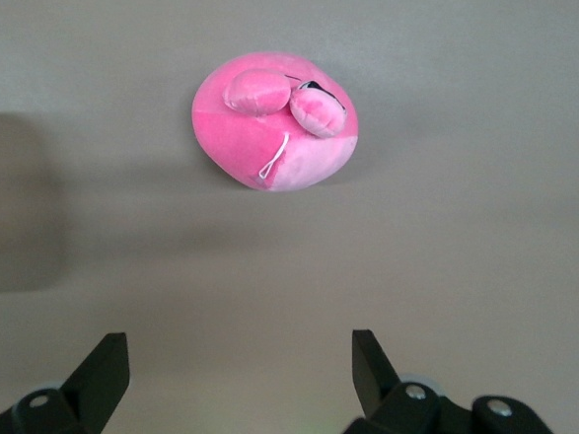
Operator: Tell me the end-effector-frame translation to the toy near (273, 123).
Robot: right: 0.020 m; up: 0.106 m; forward: 0.203 m
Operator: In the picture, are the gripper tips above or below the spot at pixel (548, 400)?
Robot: above
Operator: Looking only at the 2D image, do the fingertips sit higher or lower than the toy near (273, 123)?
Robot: lower
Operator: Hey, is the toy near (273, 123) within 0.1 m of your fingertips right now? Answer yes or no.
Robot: no
